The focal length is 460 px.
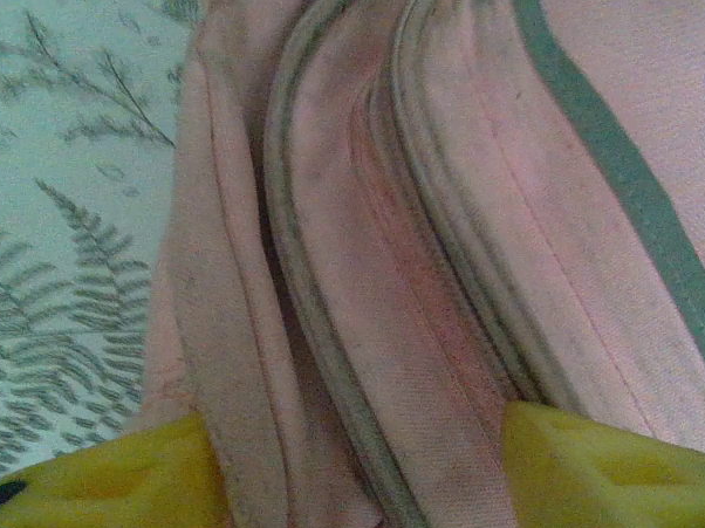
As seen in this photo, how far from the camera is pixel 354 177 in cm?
11.1

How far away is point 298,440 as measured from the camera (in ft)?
0.29

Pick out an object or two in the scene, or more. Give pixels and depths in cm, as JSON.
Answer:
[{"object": "backpack", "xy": [369, 272], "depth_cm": 10.6}]

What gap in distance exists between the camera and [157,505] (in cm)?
6.2

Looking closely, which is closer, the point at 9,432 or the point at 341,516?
the point at 341,516

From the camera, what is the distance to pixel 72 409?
142 mm

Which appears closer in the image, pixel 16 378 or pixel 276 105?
pixel 276 105

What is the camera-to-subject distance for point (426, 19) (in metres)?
0.10

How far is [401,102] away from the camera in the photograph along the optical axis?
10.1cm

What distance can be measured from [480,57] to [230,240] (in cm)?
7.2

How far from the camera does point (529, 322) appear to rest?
9.7 cm

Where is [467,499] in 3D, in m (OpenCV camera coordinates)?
(0.025, 0.052, 0.099)

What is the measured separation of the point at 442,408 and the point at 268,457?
0.130 ft

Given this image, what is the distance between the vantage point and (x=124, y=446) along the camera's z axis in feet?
0.25

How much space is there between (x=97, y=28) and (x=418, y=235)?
14.7cm

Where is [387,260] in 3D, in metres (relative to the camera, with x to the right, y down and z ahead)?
(0.008, -0.001, 0.108)

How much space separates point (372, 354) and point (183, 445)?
4.3 centimetres

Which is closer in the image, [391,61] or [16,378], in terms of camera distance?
[391,61]
